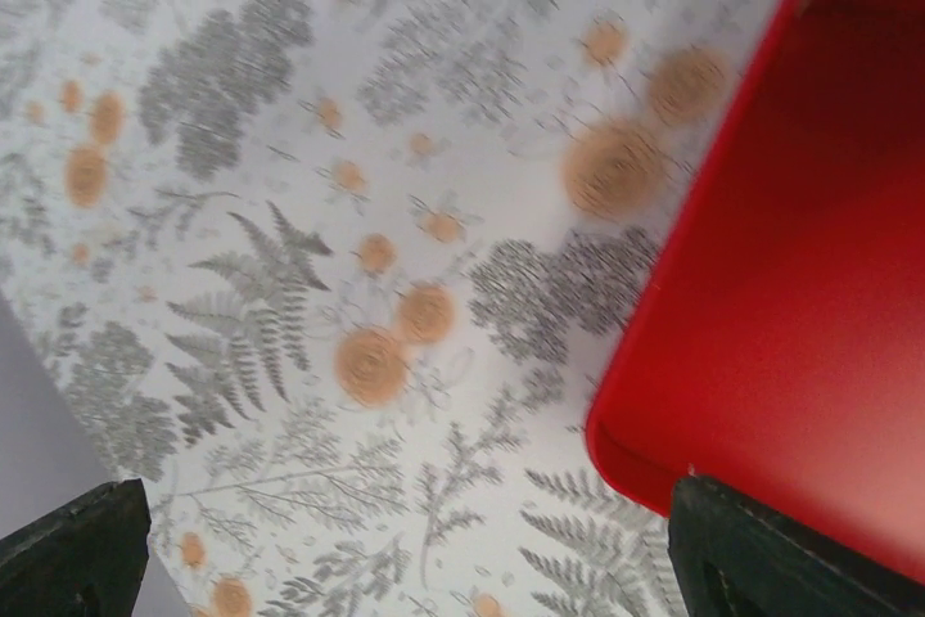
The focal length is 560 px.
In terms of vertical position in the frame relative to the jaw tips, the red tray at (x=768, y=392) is further up.
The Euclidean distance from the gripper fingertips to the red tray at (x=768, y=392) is 18.5 centimetres.
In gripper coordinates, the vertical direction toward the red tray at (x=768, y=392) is down.
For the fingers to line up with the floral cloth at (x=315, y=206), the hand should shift 4.7 centimetres left.
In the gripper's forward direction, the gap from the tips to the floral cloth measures 21.7 centimetres.
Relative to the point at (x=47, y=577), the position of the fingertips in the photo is higher.
